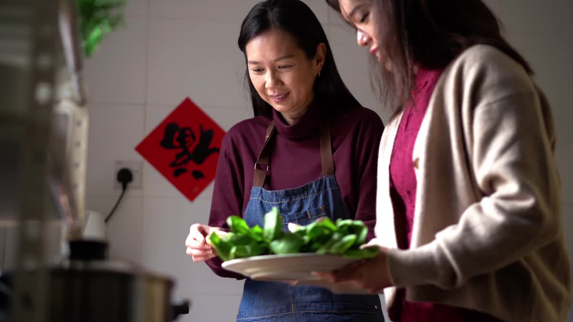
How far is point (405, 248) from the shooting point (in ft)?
3.52

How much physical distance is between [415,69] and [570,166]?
2114mm

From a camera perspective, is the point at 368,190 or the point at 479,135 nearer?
the point at 479,135

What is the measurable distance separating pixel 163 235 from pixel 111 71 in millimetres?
743

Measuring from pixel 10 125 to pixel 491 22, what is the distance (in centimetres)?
79

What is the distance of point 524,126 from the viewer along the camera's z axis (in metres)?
0.84

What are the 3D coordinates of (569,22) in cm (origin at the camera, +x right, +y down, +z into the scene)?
(138, -68, 303)

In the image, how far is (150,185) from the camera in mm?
2609

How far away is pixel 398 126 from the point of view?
1.15 metres

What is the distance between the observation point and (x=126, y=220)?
2.56 meters

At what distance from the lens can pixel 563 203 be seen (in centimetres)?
282

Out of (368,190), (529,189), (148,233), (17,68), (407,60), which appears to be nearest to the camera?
(17,68)

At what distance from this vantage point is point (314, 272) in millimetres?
943

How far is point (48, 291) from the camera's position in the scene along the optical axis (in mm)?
544

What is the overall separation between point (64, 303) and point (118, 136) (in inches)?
83.9

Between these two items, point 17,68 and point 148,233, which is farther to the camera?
point 148,233

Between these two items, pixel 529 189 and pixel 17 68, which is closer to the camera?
pixel 17 68

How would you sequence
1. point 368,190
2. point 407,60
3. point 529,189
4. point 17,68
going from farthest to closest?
point 368,190
point 407,60
point 529,189
point 17,68

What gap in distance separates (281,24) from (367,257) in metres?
0.82

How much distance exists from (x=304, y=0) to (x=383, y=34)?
74.9 inches

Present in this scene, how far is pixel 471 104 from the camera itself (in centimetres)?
90

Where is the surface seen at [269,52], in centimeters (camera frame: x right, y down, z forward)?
(-4, -27, 154)

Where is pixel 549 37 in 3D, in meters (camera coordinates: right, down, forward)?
(1.27, -0.60, 3.01)
